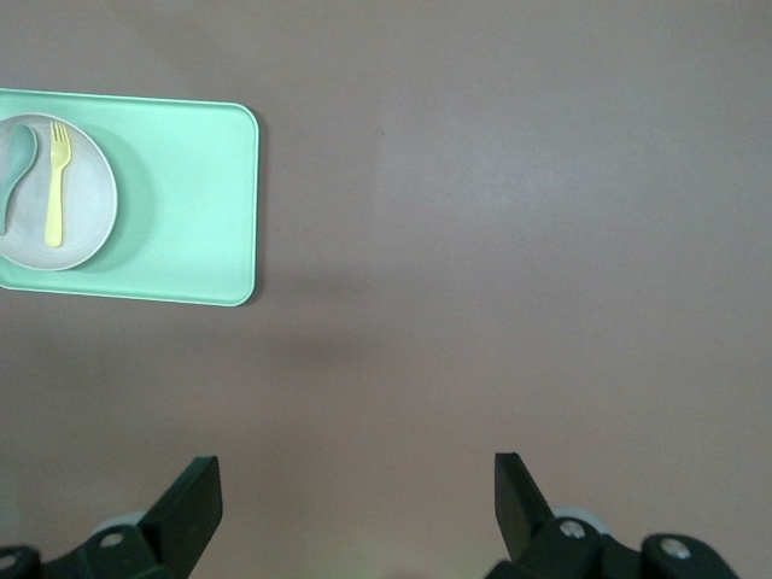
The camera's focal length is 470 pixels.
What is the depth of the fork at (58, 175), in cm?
63.6
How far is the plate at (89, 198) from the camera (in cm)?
66.1
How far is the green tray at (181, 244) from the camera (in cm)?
63.5
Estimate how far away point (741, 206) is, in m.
0.591
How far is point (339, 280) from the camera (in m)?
0.636
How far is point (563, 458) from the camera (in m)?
0.661
